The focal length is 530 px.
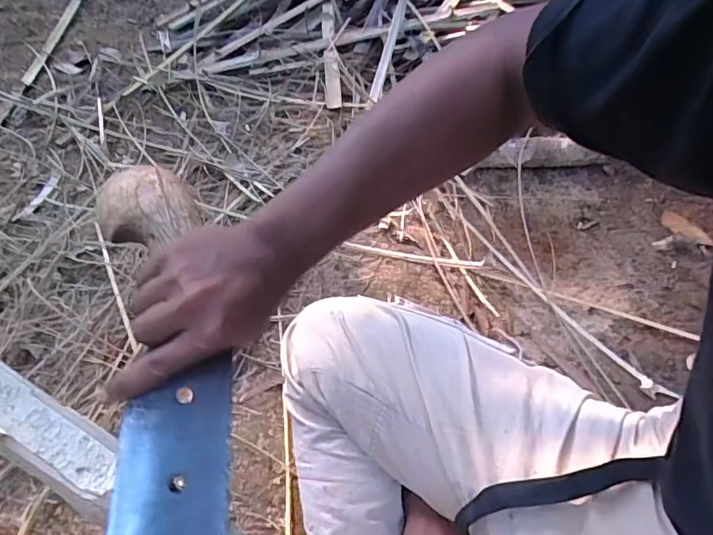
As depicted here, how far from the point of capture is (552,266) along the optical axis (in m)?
0.93

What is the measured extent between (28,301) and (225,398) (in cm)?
61.5

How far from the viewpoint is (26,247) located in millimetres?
876

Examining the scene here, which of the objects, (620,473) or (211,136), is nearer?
(620,473)

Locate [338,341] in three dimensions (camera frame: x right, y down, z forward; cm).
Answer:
(-2.1, 8.1, 58.8)

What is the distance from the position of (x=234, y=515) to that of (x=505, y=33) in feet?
1.97

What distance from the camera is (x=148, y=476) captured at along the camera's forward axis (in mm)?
310

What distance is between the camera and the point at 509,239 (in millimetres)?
965

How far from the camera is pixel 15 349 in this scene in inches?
29.67

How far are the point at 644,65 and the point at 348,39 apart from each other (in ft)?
3.58

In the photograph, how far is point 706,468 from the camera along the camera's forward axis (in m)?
0.33

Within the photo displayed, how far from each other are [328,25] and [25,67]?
773 mm

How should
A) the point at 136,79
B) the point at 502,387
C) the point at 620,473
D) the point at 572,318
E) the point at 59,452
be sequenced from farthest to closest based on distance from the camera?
the point at 136,79, the point at 572,318, the point at 502,387, the point at 620,473, the point at 59,452

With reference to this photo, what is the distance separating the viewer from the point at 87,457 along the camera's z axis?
32.2 cm

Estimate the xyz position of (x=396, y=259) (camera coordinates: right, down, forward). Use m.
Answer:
(0.067, -0.014, 0.909)

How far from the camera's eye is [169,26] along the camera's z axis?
1438 mm

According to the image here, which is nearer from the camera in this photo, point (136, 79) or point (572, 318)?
point (572, 318)

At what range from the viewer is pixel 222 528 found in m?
0.29

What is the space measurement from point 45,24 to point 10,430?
1502 mm

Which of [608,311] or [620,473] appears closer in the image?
[620,473]

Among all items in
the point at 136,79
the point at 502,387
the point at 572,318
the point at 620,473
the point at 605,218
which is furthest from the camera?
the point at 136,79

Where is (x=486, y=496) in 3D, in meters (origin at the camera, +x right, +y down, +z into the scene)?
(0.108, 0.190, 0.453)

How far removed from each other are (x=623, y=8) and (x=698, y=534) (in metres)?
0.31
